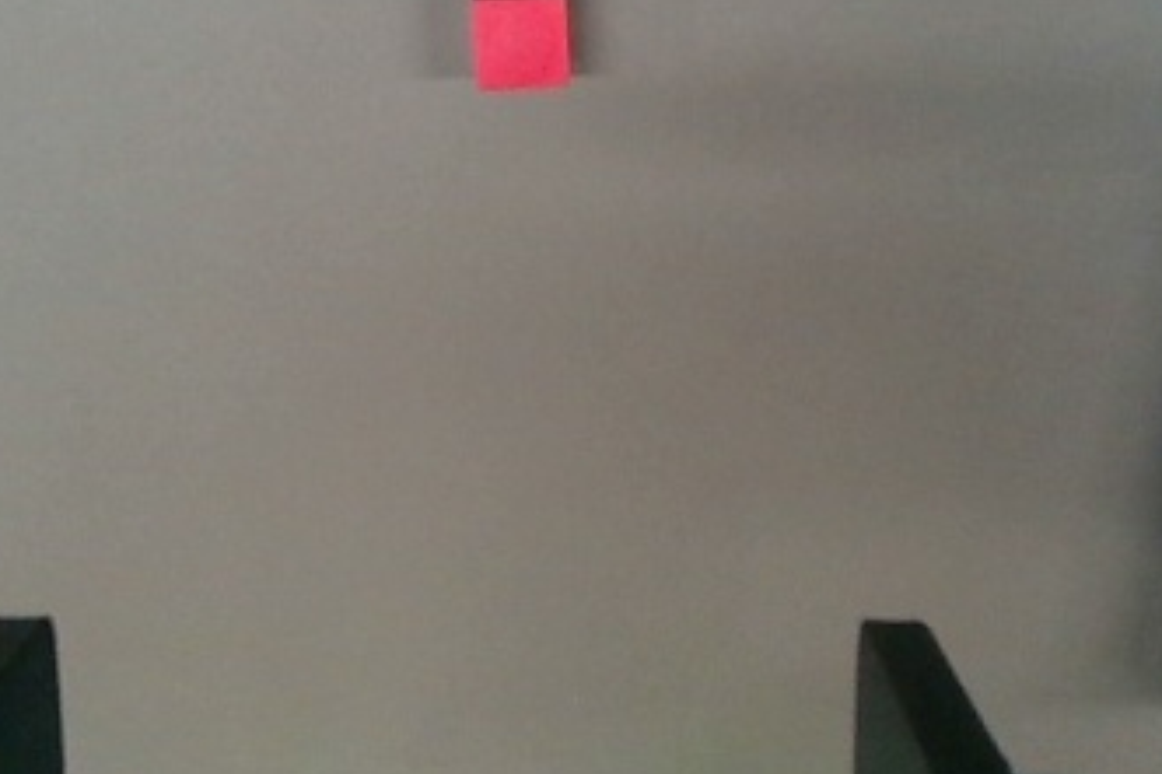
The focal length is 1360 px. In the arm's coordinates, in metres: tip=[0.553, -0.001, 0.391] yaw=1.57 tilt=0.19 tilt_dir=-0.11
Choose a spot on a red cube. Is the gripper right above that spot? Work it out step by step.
Red cube: at (523, 54)
Going straight down, the gripper lands at: (540, 75)
Offset right in the image ≈ -0.005 m
Offset up in the image ≈ 0.014 m
Image right, in the arm's axes = (cos(yaw), sin(yaw)) = (cos(1.57), sin(1.57)) = (0.001, 1.000)
Image up, in the arm's axes = (-sin(yaw), cos(yaw)) = (-1.000, 0.001)
Move = offset right × image right + offset up × image up = -0.005 × (0.001, 1.000) + 0.014 × (-1.000, 0.001) = (-0.014, -0.005) m
Target = tip + move = (0.553, -0.001) + (-0.014, -0.005) = (0.539, -0.006) m
Distance to move = √((-0.014)² + (-0.005)²) = 0.015 m
Lined up (within 0.02 m)? 0.015 < 0.02, so yes
